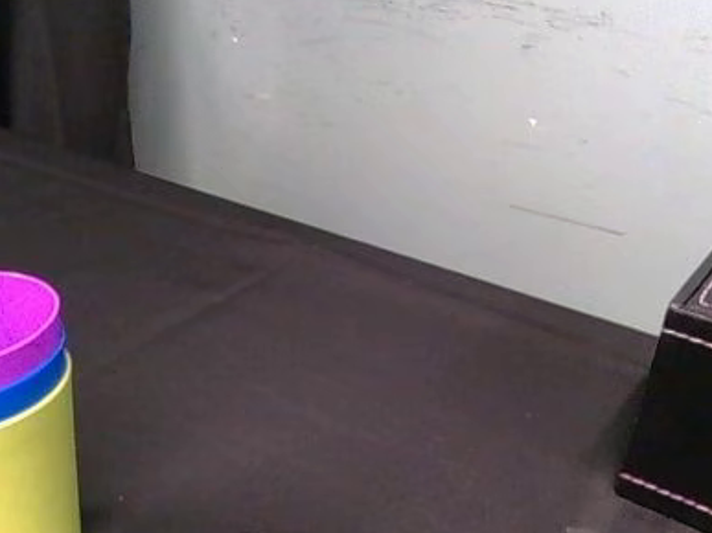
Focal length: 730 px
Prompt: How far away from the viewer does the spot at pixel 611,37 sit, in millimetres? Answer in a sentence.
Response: The distance from the camera to the spot at pixel 611,37 is 638 millimetres.

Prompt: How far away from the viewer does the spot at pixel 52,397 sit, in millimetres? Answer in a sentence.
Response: The distance from the camera to the spot at pixel 52,397 is 228 millimetres.

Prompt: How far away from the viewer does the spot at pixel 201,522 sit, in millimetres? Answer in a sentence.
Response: The distance from the camera to the spot at pixel 201,522 is 287 millimetres.

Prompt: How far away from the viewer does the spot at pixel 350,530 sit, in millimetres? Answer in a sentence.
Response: The distance from the camera to the spot at pixel 350,530 is 286 millimetres.

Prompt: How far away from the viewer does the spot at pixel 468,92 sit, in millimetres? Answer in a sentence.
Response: The distance from the camera to the spot at pixel 468,92 is 737 millimetres.

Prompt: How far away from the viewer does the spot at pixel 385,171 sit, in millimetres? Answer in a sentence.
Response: The distance from the camera to the spot at pixel 385,171 is 833 millimetres.

